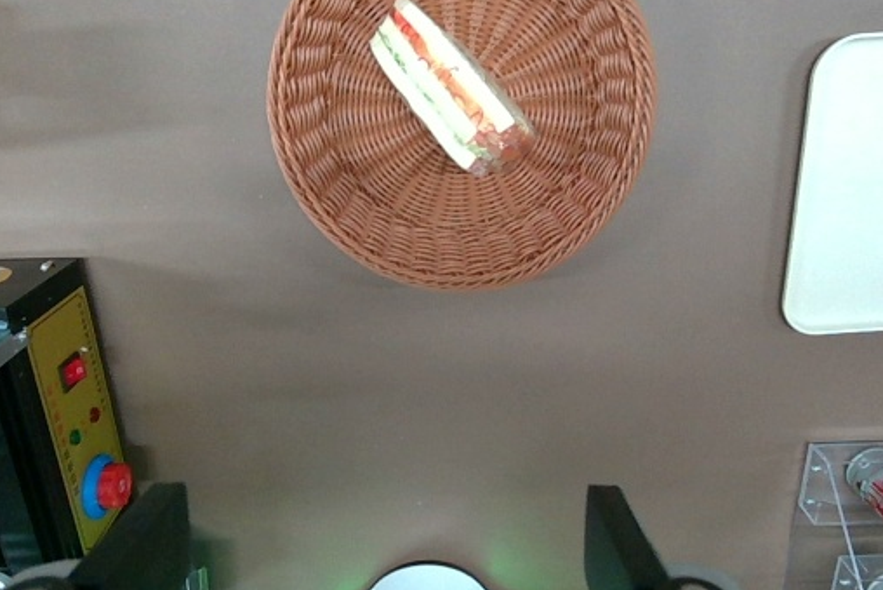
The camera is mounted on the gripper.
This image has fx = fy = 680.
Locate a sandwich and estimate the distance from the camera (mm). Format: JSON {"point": [447, 86], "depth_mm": 459}
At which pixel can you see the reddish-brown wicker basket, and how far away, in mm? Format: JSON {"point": [334, 166], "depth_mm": 560}
